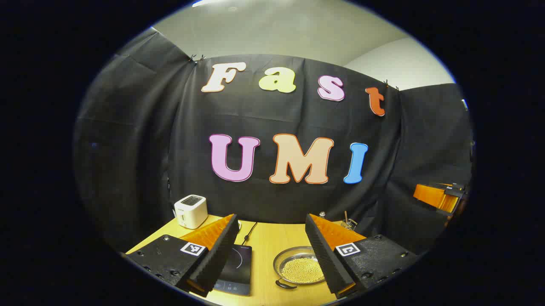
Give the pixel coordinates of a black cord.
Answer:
[247, 236]

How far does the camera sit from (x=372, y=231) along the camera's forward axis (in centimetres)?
69.6

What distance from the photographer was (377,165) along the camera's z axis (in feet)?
2.289

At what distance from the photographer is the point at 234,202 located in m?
0.742

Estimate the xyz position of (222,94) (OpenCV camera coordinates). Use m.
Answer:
(-0.309, -0.431, 0.721)

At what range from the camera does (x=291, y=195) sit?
2.394 ft

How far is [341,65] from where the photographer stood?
80.2cm

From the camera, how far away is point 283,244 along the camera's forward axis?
1.794 ft

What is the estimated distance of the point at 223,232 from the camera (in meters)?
0.097

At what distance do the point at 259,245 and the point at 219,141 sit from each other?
2.178ft

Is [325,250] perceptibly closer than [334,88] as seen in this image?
Yes

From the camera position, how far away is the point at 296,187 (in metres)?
0.725

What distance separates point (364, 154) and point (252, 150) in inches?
26.67

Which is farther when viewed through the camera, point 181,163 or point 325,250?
point 181,163

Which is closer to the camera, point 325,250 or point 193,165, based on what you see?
point 325,250

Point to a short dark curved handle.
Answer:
[284, 285]

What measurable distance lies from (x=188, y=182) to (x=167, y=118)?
0.506 m

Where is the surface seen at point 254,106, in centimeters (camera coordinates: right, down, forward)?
(-10.4, -31.6, 71.3)

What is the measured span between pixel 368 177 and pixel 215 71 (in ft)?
4.280
